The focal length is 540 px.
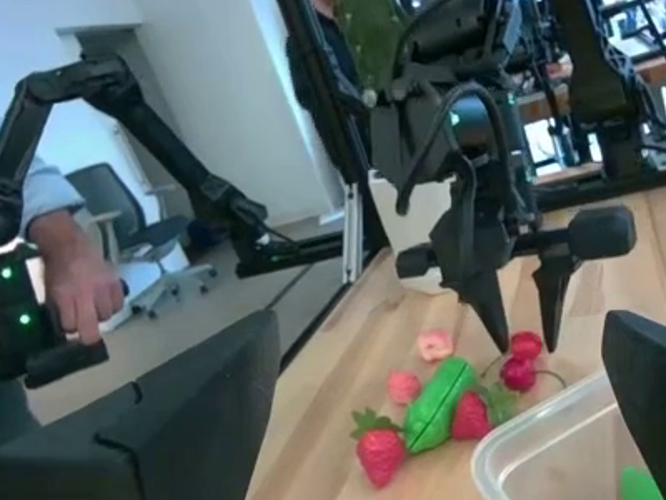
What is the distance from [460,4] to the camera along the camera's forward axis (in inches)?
13.94

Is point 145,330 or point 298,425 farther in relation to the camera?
point 145,330

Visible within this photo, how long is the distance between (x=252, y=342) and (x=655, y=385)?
67 millimetres

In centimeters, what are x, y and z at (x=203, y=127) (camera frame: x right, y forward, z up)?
(-100.0, 444.0, 96.9)

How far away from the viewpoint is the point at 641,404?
0.09 meters

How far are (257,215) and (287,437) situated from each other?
0.51 metres

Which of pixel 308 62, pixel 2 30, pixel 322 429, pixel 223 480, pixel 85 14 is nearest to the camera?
pixel 223 480

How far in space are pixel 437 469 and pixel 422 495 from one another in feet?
0.07

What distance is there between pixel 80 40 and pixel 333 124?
157.43 inches

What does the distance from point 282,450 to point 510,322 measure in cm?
22.5

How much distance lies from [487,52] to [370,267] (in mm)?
458

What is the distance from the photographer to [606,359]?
0.10 meters

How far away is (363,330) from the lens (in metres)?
0.59

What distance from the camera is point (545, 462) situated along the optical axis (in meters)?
0.31

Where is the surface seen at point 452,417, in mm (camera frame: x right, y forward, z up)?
(84, 374, -117)

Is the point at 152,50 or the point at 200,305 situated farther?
the point at 152,50

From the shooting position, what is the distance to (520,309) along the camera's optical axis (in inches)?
19.48

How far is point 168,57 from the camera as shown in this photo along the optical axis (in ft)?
14.20

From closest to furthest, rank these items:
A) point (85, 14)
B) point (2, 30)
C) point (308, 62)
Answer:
1. point (308, 62)
2. point (2, 30)
3. point (85, 14)

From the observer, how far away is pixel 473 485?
0.32 m

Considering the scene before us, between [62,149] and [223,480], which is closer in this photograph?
[223,480]

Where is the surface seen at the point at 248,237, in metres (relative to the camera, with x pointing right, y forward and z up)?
(-0.135, 0.926, 0.021)

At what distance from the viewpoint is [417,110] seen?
1.090 feet
